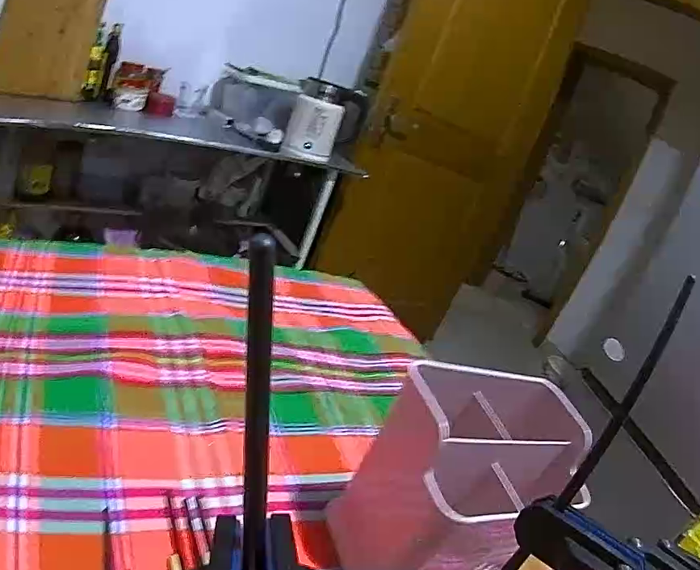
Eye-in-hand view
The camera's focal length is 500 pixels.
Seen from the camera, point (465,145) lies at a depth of 181 cm.
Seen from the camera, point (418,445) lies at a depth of 27 cm.
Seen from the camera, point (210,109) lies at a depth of 158 cm.
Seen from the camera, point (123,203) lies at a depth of 148 cm.
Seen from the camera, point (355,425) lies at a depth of 44 cm.
